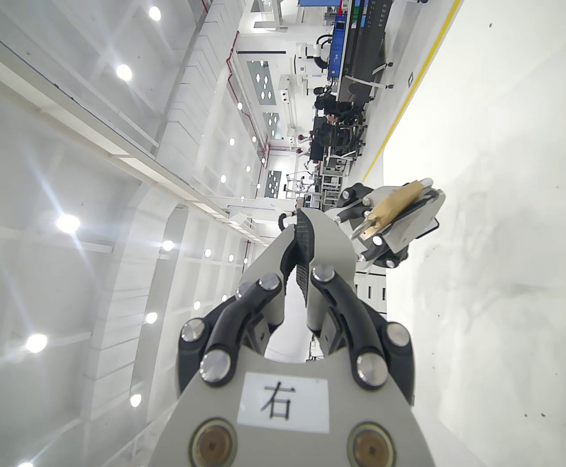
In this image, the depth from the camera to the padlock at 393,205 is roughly 14 cm.
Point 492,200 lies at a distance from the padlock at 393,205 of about 19 cm.
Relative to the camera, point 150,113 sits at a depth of 334 cm.
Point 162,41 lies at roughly 324 cm from the camera.
